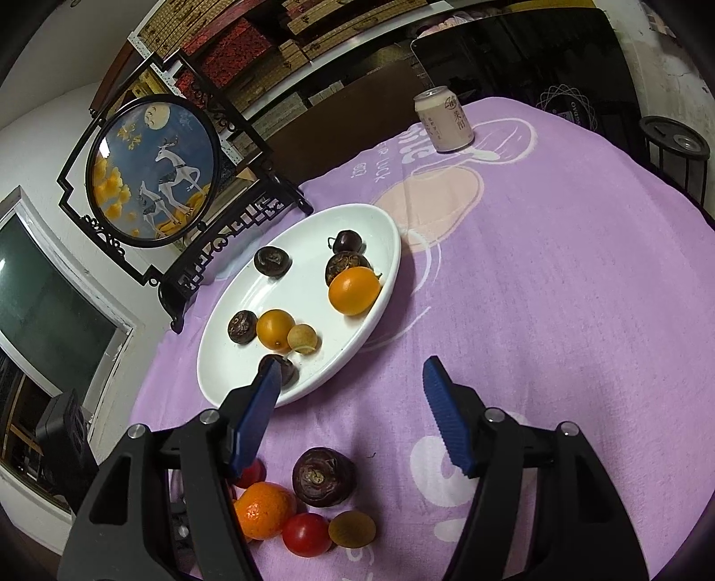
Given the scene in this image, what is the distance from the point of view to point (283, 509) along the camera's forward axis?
12.2 centimetres

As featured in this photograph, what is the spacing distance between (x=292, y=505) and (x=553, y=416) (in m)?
0.156

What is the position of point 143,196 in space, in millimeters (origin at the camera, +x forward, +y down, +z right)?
(398, -186, -413)

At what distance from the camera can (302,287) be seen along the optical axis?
306 millimetres

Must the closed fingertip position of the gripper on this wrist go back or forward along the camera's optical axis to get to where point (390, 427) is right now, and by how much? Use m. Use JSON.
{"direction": "forward", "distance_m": 0.023}

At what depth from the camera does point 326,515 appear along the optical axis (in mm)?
129

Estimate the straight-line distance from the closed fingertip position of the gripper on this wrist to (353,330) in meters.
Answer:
0.085

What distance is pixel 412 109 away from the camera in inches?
34.62

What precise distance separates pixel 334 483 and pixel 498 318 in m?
0.140

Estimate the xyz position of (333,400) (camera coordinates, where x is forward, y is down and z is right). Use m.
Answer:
(0.189, 0.079, -0.015)

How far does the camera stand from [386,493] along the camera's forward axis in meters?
0.124

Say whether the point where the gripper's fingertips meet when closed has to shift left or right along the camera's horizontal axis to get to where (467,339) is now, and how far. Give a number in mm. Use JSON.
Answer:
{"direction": "right", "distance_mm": 70}

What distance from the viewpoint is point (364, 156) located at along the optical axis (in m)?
0.522

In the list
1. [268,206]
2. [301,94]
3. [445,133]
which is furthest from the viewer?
[301,94]

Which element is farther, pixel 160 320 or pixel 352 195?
pixel 160 320

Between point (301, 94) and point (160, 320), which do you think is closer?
point (301, 94)

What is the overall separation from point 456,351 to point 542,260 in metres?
0.089

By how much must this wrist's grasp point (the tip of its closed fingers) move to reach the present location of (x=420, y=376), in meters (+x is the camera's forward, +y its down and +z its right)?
(0.035, 0.017, 0.041)

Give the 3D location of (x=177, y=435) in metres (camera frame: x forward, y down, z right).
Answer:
(0.068, 0.048, -0.059)

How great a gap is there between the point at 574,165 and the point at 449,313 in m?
0.201

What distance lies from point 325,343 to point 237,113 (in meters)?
0.440

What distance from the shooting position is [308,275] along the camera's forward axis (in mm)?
315

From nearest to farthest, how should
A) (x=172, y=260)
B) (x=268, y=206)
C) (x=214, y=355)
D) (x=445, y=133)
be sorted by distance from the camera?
(x=214, y=355) → (x=445, y=133) → (x=268, y=206) → (x=172, y=260)

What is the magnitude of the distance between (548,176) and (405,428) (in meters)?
0.248

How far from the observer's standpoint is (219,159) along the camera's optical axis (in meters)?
0.428

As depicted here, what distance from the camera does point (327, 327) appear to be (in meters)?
0.236
